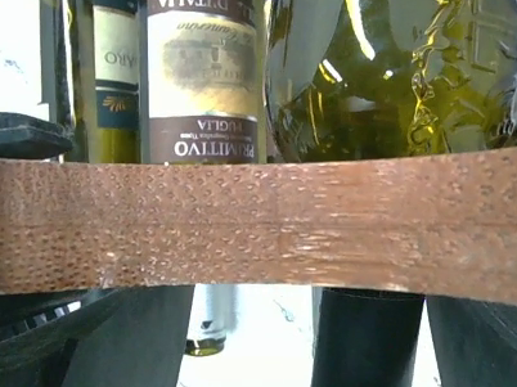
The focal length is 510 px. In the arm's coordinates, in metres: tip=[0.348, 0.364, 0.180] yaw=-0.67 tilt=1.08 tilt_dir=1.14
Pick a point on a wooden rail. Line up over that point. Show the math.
Wooden rail: at (324, 220)
Spot straight below the gripper: (308, 263)
Offset right in the image ≈ 0.040 m
Offset up in the image ≈ 0.002 m
Image right, in the arm's axes = (cos(yaw), sin(yaw)) = (cos(-0.67), sin(-0.67)) = (0.784, -0.621)
Image up, in the arm's axes = (-sin(yaw), cos(yaw)) = (0.621, 0.784)
Move = offset right · image right + offset up · image up = 0.040 · (0.784, -0.621) + 0.002 · (0.621, 0.784) = (0.033, -0.023) m
Target = tip + move = (0.348, 0.364) + (0.033, -0.023) = (0.381, 0.341) m
Length of the move = √(0.033² + (-0.023)²) = 0.040 m
Lined up before moving (within 0.02 m)? 0.040 ≥ 0.02, so no
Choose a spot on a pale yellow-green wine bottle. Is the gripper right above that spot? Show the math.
Pale yellow-green wine bottle: at (426, 13)
Spot straight below the gripper: (308, 263)
Offset right in the image ≈ 0.048 m
Offset up in the image ≈ 0.048 m
Image right, in the arm's axes = (cos(yaw), sin(yaw)) = (cos(-0.67), sin(-0.67)) = (0.784, -0.621)
Image up, in the arm's axes = (-sin(yaw), cos(yaw)) = (0.621, 0.784)
Move = offset right · image right + offset up · image up = 0.048 · (0.784, -0.621) + 0.048 · (0.621, 0.784) = (0.067, 0.008) m
Target = tip + move = (0.348, 0.364) + (0.067, 0.008) = (0.415, 0.372) m
Length of the move = √(0.067² + 0.008²) = 0.067 m
Lined up (within 0.02 m)? 0.067 ≥ 0.02, so no
